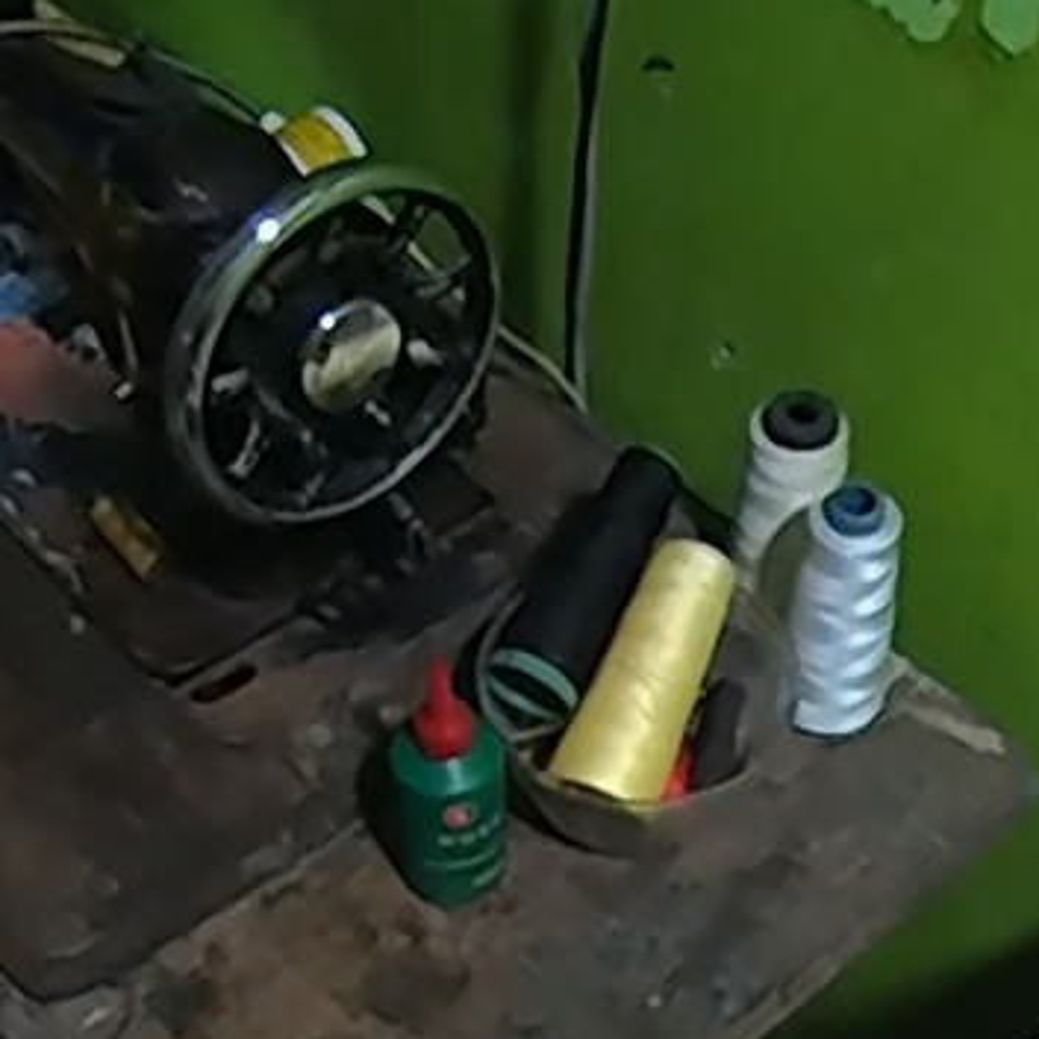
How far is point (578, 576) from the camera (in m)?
0.677
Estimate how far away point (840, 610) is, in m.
0.681
